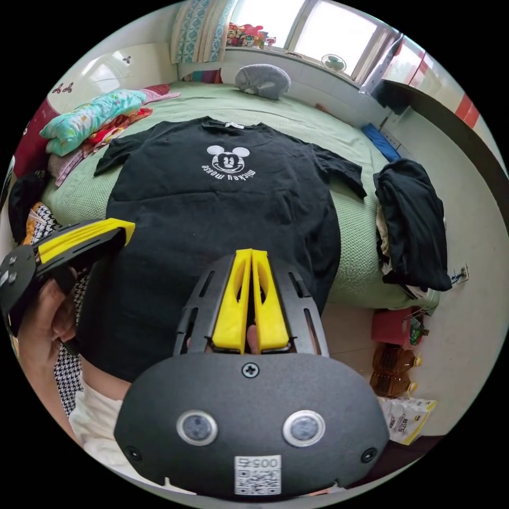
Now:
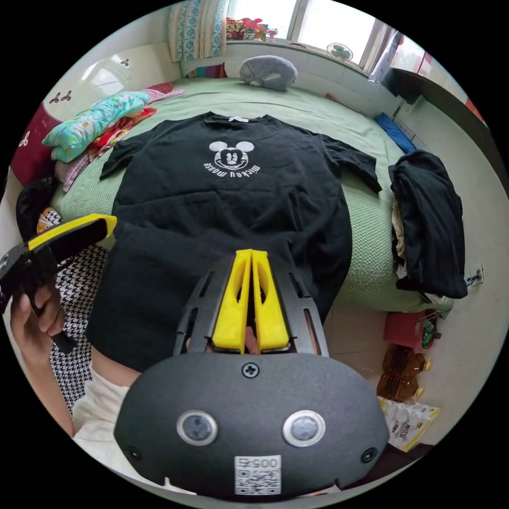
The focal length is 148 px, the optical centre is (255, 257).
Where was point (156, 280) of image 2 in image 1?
[154, 277]
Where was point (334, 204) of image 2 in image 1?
[323, 208]
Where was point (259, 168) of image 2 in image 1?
[254, 172]
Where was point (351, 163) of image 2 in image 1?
[339, 170]
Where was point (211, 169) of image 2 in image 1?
[209, 171]
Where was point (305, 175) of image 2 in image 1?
[297, 181]
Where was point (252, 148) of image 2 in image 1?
[248, 153]
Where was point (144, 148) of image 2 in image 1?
[141, 147]
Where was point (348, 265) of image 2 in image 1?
[338, 263]
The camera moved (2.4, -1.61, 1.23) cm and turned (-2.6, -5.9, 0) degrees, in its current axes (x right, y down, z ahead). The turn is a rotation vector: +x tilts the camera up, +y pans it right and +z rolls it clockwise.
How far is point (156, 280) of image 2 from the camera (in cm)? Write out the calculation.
In image 1: (154, 277)
Lens distortion: too large to triangulate
Depth: about 23.0 cm
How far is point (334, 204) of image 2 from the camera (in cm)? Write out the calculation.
In image 1: (323, 208)
Lens distortion: too large to triangulate
Depth: about 29.3 cm
